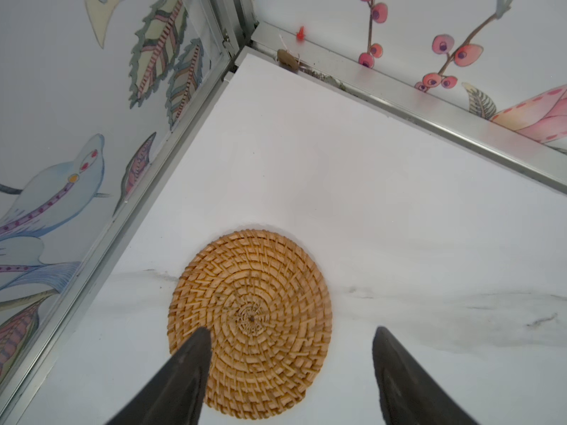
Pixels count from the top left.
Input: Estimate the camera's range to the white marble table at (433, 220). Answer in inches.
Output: 6.4in
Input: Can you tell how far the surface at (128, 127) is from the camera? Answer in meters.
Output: 0.211m
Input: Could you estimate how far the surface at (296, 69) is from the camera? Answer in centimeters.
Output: 21.5cm
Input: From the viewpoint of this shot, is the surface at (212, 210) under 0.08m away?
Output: No
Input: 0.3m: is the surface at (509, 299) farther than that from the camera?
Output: No
